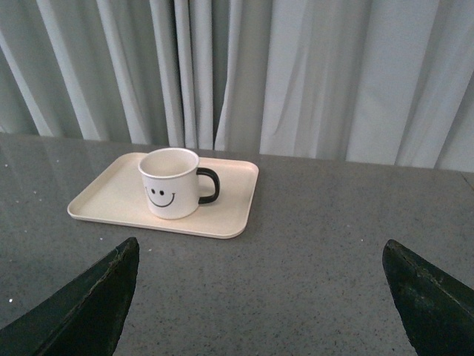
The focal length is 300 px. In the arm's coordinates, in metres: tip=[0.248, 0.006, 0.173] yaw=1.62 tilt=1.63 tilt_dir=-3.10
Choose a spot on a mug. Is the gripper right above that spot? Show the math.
Mug: at (171, 183)
Going straight down, the gripper lands: below the picture
Error right in the picture ≈ -0.106 m
Error up in the picture ≈ 0.306 m
Picture right, in the arm's axes = (cos(yaw), sin(yaw)) = (cos(1.62), sin(1.62)) = (-0.049, 0.999)
Picture up, in the arm's axes = (-sin(yaw), cos(yaw)) = (-0.999, -0.049)
Move = error right × picture right + error up × picture up = -0.106 × (-0.049, 0.999) + 0.306 × (-0.999, -0.049) = (-0.301, -0.121) m
New position = tip + move = (0.248, 0.006) + (-0.301, -0.121) = (-0.053, -0.115) m
Distance to move = √((-0.301)² + (-0.121)²) = 0.324 m
Lined up (within 0.02 m)? 0.324 ≥ 0.02, so no
